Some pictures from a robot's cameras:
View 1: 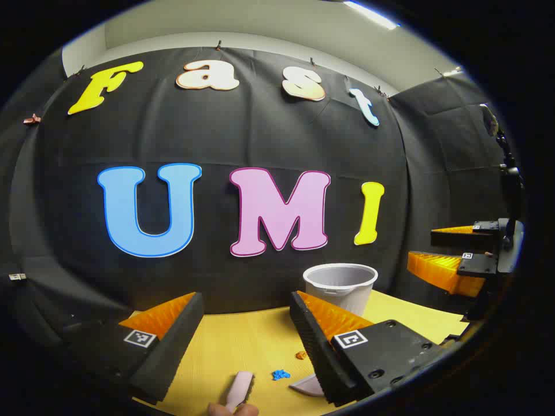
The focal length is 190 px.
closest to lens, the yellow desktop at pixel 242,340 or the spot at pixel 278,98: The yellow desktop at pixel 242,340
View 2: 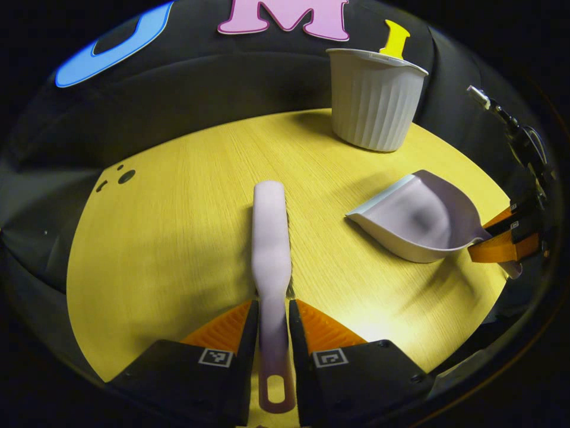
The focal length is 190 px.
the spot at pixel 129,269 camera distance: 7.1 in
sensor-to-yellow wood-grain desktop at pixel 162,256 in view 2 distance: 7.8 in
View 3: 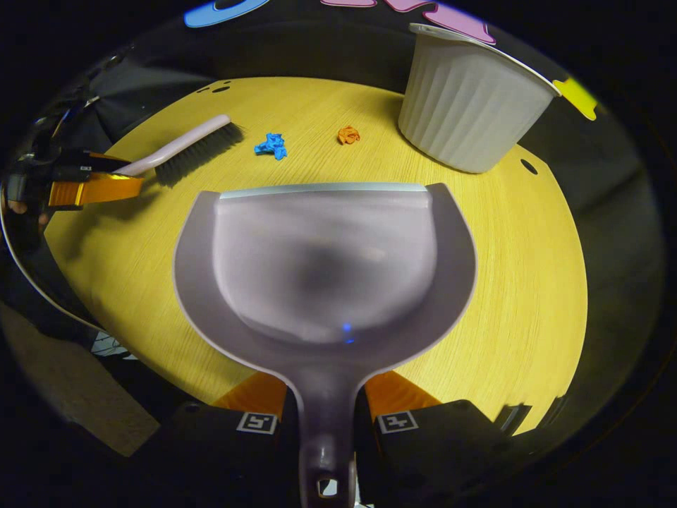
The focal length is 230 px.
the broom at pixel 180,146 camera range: 8.0 in
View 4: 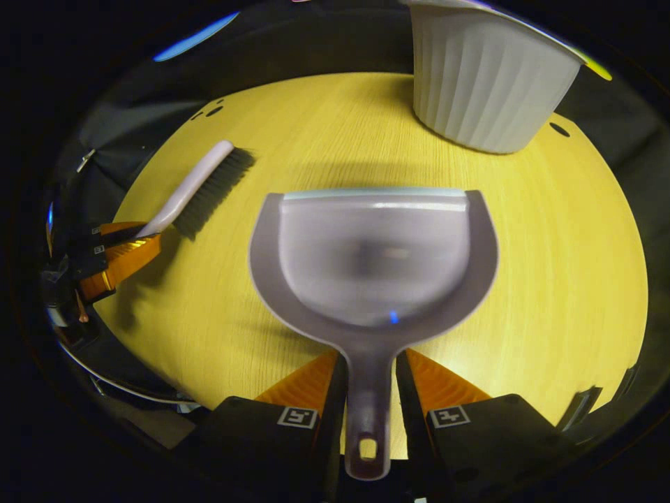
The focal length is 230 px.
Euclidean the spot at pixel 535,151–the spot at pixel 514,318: 11.6 in
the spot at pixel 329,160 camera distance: 9.9 in
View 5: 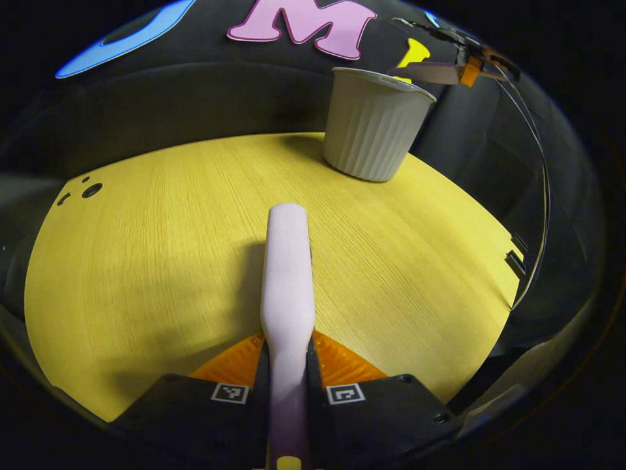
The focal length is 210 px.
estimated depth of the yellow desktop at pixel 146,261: 6.9 in
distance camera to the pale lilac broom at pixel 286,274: 5.1 in
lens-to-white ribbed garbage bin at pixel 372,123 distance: 11.7 in
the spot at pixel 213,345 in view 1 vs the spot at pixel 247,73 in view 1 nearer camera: The spot at pixel 213,345 in view 1
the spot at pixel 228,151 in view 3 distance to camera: 10.8 in
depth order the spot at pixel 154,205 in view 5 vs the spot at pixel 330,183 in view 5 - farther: The spot at pixel 330,183 in view 5
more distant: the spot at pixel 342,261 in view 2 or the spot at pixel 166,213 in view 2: The spot at pixel 166,213 in view 2
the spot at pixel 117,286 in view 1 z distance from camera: 14.7 in
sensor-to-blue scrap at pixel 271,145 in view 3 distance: 10.2 in
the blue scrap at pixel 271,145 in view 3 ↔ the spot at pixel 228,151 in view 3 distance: 2.9 in
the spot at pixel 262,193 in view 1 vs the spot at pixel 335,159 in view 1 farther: The spot at pixel 335,159 in view 1
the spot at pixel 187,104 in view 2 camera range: 12.6 in
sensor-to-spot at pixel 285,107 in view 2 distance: 17.2 in
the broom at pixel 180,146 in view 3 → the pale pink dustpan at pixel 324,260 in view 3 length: 9.9 in
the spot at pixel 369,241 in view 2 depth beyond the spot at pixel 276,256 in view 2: 2.7 in
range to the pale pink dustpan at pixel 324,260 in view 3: 6.8 in
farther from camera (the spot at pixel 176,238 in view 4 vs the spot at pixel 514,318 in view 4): The spot at pixel 176,238 in view 4
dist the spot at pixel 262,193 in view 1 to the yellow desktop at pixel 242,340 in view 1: 20.4 in
